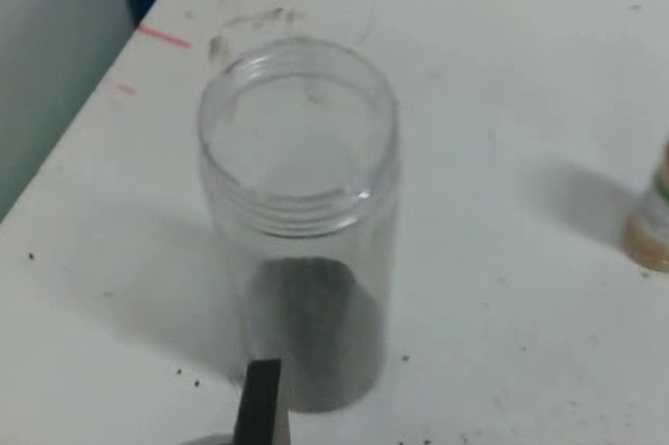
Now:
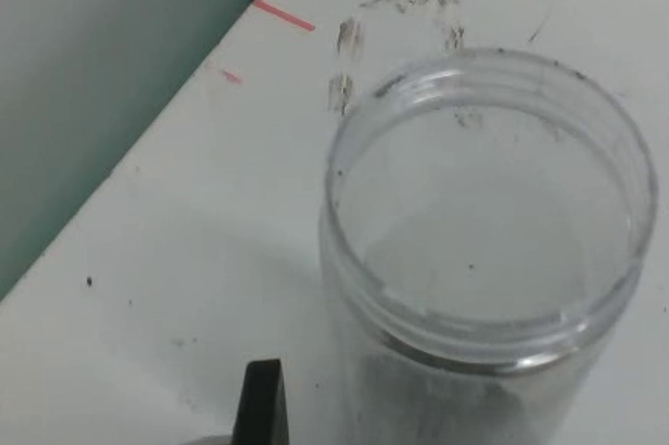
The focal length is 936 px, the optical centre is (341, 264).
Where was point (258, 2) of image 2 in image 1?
[141, 27]
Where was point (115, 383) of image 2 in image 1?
[60, 331]
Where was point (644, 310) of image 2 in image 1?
[459, 233]
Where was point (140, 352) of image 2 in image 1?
[77, 306]
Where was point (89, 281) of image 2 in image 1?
[30, 256]
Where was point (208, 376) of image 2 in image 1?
[134, 317]
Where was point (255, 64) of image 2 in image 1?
[144, 77]
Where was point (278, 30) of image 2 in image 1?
[160, 49]
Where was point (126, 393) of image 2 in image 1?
[70, 337]
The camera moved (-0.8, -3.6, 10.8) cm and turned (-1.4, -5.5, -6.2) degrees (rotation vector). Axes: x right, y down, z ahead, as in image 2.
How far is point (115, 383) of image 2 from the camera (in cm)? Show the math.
In image 1: (60, 331)
Lens distortion: small
Corrected for the turn = (60, 331) rotated by (1.4, 5.5, 6.2) degrees = (151, 282)
Parallax in y = 282 - 383 = -101 px
Pixels from centre = 282 - 264 = 18 px
Depth = (focal length * move down - pixels from centre * move ahead) / parallax = (936 * (-3.6) - 18 * 10.8) / (-101) = (-3369.6 - 194.4) / (-101) = -3564 / (-101) = 35.3 cm
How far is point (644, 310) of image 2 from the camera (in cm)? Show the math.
In image 1: (459, 233)
Lens distortion: small
Corrected for the turn = (459, 233) rotated by (1.4, 5.5, 6.2) degrees = (556, 227)
Parallax in x = 556 - 644 = -88 px
Pixels from centre = 556 - 341 = 215 px
Depth = (focal length * move right - pixels from centre * move ahead) / parallax = (936 * (-0.8) - 215 * 10.8) / (-88) = (-748.8 - 2322) / (-88) = -3070.8 / (-88) = 34.9 cm
